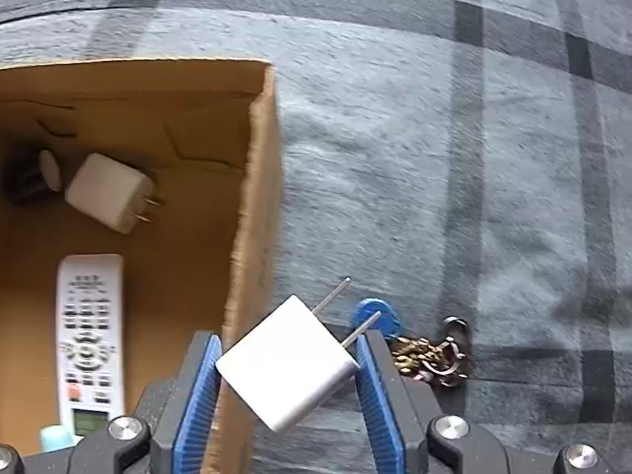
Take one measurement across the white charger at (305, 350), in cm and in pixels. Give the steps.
Physical span ~ 2.5 cm
Opposite edges: (271, 313), (336, 385)
Apparent span = sqrt((336 - 271)**2 + (385 - 313)**2) = 97 px
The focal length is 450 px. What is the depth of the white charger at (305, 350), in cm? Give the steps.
Depth = focal length * physical span / apparent span = 450 * 2.5 / 97 = 11.6 cm
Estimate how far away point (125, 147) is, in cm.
29.4
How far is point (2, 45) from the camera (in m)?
0.37
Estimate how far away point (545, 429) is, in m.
0.24
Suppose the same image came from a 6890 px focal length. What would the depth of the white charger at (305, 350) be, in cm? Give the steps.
Depth = focal length * physical span / apparent span = 6890 * 2.5 / 97 = 177.6 cm
